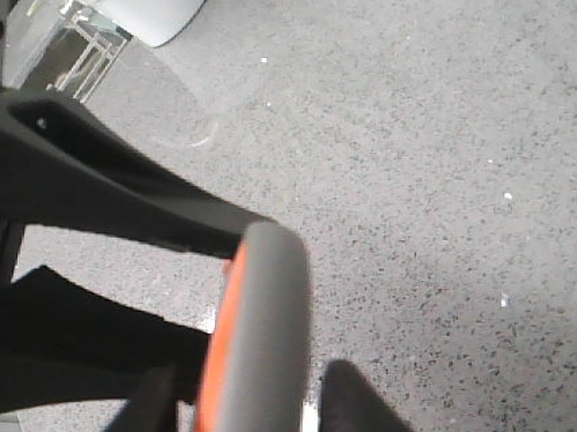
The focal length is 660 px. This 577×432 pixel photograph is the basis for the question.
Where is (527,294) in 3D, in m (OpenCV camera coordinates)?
(0.124, 0.041, 0.353)

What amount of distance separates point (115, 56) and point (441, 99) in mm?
751

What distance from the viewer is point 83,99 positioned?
3.538ft

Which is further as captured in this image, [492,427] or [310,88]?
[310,88]

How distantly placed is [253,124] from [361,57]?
0.127 m

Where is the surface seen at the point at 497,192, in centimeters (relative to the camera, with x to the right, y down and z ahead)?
(12.4, -1.4, 40.3)

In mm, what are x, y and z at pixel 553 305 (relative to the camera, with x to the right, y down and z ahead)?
(133, 45, 341)

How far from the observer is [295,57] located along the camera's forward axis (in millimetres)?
668

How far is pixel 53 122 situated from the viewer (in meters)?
0.162

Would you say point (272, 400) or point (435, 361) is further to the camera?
point (435, 361)

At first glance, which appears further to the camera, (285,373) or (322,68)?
(322,68)

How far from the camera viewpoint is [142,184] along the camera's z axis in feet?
0.513

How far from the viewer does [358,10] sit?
2.076ft

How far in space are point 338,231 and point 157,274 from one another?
0.215 metres

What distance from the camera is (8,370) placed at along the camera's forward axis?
14.8 centimetres

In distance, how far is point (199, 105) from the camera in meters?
0.763

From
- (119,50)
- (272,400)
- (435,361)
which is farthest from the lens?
(119,50)

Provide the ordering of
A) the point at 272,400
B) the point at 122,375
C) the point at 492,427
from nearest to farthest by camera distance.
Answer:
1. the point at 272,400
2. the point at 122,375
3. the point at 492,427

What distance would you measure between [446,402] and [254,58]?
1.580 ft

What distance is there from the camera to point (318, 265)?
18.70 inches

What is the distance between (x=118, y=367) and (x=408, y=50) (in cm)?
44.9

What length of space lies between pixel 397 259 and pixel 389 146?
104 millimetres

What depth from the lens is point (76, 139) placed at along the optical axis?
16.2cm
